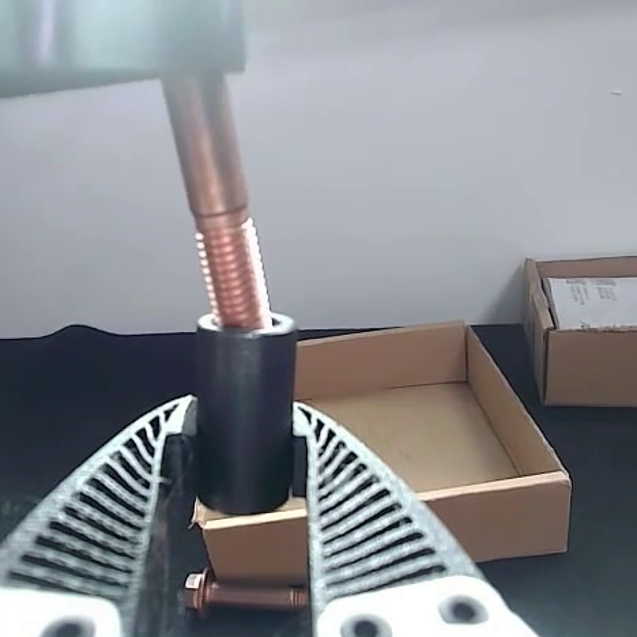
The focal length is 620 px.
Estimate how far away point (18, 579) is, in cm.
8.3
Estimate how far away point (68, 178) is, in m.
0.483
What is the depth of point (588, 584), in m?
0.255
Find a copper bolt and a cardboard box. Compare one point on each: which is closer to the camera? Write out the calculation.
Copper bolt: pixel (204, 592), depth: about 26.6 cm
Cardboard box: pixel (422, 394), depth: about 38.3 cm
Comparison: 26.6 < 38.3
Answer: copper bolt
